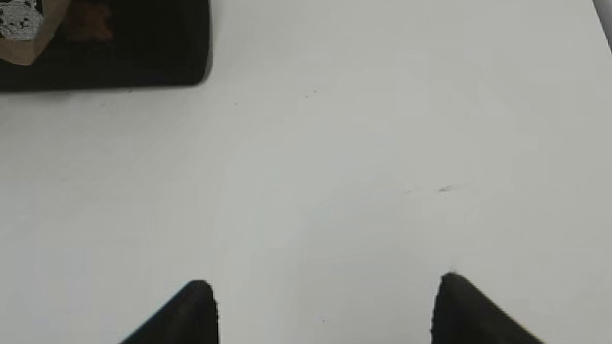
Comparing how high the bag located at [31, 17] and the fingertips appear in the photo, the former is higher.
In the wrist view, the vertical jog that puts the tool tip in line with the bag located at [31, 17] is 48 mm up.
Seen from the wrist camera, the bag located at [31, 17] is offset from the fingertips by 218 mm left.
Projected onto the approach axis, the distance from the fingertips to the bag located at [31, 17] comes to 320 mm.
